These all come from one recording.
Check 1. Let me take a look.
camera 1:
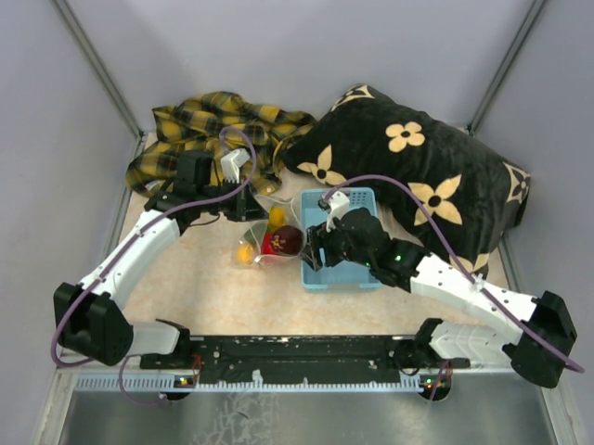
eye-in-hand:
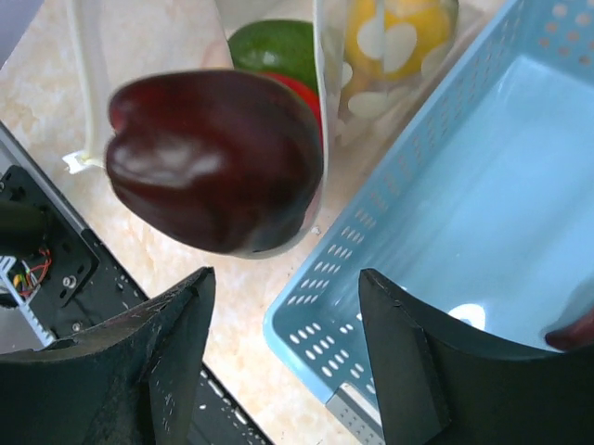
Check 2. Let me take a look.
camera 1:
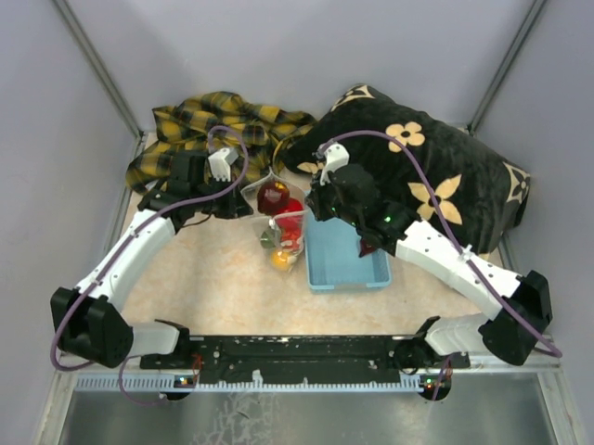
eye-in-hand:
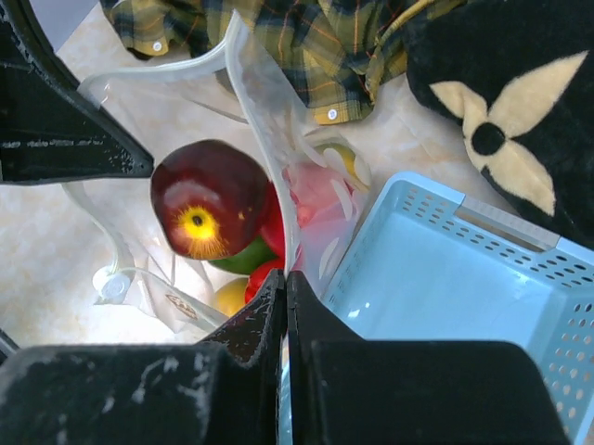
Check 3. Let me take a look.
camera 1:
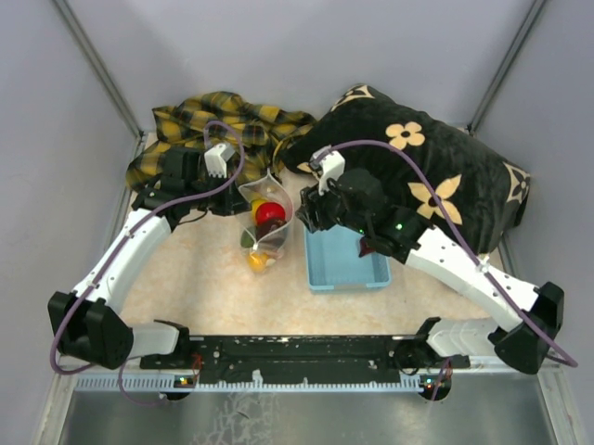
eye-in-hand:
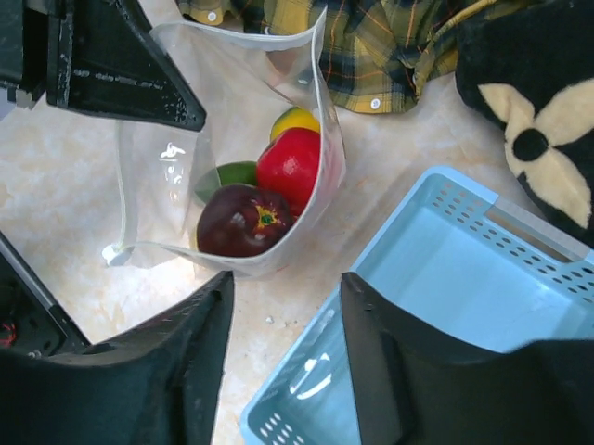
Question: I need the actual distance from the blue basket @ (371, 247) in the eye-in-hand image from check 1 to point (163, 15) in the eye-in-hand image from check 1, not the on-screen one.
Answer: Around 35.7 centimetres.

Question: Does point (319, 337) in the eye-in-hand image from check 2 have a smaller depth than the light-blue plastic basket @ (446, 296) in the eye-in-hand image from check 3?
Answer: Yes.

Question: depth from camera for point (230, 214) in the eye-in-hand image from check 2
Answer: Around 21.2 centimetres.

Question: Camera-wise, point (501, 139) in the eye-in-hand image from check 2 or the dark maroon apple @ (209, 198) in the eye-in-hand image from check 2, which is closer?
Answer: The dark maroon apple @ (209, 198) in the eye-in-hand image from check 2.

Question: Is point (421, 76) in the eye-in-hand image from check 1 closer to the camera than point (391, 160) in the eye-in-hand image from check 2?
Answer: Yes.

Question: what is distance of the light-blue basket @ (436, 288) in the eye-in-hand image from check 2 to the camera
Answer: Around 37.3 centimetres.

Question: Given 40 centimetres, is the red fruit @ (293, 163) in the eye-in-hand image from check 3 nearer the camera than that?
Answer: Yes.

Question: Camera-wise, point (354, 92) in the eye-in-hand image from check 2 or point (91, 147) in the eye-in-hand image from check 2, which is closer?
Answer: Point (91, 147) in the eye-in-hand image from check 2.

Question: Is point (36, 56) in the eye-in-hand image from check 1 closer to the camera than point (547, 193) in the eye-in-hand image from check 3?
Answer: No.

